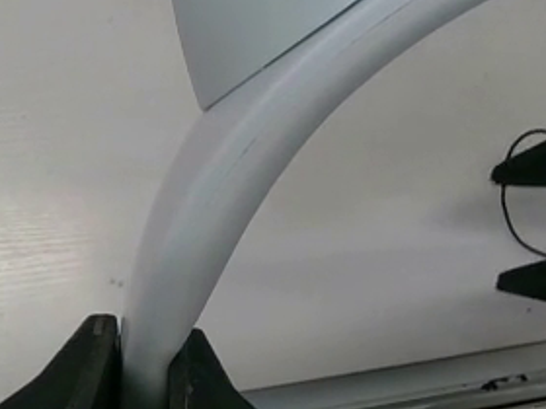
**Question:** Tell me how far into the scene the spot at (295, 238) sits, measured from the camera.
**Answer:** 531 mm.

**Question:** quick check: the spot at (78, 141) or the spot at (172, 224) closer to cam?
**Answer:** The spot at (172, 224).

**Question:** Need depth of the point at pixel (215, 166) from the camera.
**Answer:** 117 mm.

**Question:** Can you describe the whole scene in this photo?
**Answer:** Black gripper fingers at the bottom hold a smooth, pale grey curved band above a whitish surface. A flat grey panel with a corner shows at the top, and two dark pointed pieces with a thin black loop beside them come in from the right.

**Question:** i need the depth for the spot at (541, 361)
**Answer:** 567 mm.

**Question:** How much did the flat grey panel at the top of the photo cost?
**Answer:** The photo doesn't show its price, so I can't tell.

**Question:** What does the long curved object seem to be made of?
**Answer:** It looks like smooth plastic, though a coated material is possible.

